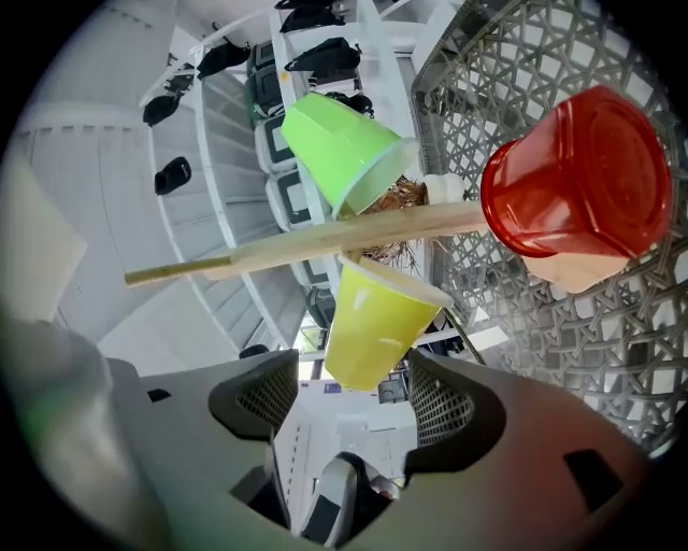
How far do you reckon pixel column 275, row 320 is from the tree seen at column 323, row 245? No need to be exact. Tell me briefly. Roughly 909 millimeters.
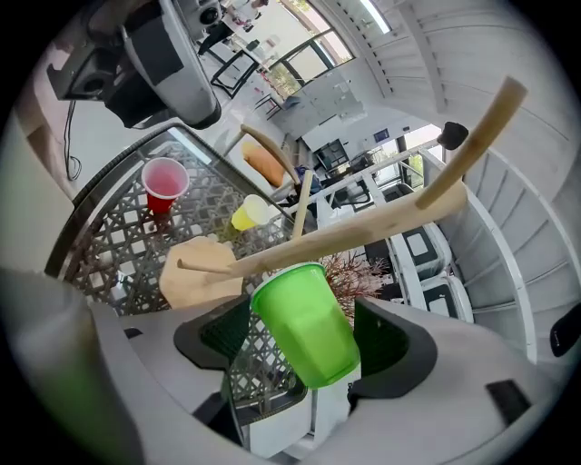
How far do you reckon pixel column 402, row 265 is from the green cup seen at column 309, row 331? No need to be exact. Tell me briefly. Roughly 562 millimeters.
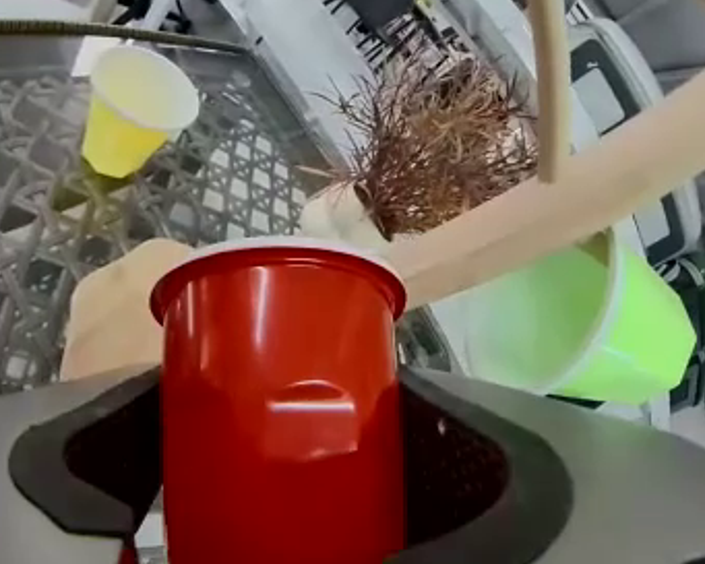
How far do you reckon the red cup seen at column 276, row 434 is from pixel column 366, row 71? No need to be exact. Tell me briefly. Roughly 1160 millimeters.
